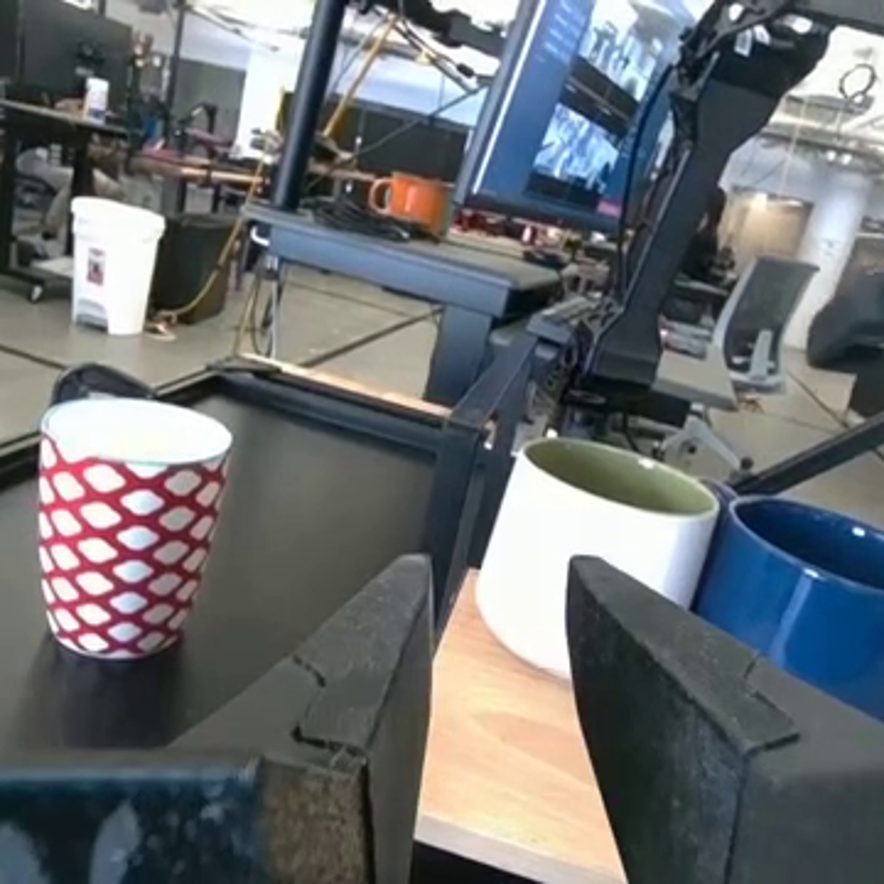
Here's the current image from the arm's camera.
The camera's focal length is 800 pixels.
Depth aside, aligning with the mug at pixel column 823, row 590 needs a move of fifteen centimetres to the right and eleven centimetres down.
Relative to the camera, the mug at pixel column 823, row 590 sits at a depth of thirty-three centimetres.
